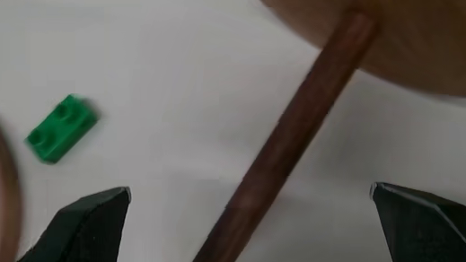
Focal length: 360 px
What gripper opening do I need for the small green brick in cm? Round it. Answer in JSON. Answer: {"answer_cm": 2}
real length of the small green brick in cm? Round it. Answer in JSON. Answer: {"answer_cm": 3}
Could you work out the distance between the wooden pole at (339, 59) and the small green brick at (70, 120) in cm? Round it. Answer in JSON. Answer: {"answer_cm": 12}
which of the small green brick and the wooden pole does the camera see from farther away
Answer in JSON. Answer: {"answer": "small green brick"}
